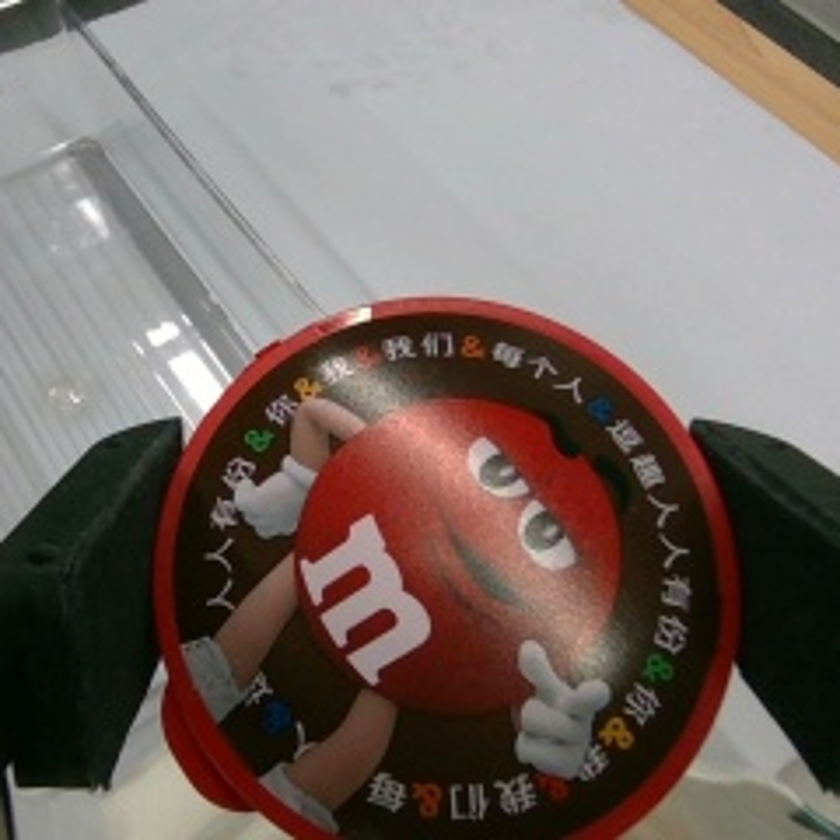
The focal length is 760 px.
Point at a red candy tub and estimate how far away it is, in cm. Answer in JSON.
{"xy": [442, 579], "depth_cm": 7.1}
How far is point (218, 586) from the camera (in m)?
0.073
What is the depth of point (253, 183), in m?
0.361
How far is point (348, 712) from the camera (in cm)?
6.9
